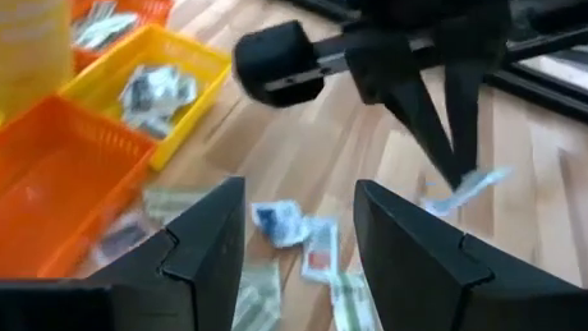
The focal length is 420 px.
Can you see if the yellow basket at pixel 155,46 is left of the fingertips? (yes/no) yes
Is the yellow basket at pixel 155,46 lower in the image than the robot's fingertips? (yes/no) No.
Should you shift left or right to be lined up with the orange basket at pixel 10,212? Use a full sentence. To center on the orange basket at pixel 10,212, the arm must translate left.
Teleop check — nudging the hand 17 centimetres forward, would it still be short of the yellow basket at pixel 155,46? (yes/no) yes
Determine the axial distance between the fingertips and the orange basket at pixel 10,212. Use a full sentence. The along-axis distance from the fingertips to the orange basket at pixel 10,212 works out to 19.5 centimetres.
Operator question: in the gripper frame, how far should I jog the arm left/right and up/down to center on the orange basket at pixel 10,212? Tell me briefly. Go 21.8 centimetres to the left and 12.0 centimetres down.
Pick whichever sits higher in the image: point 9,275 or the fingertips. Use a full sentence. In the image, the fingertips appear higher than point 9,275.
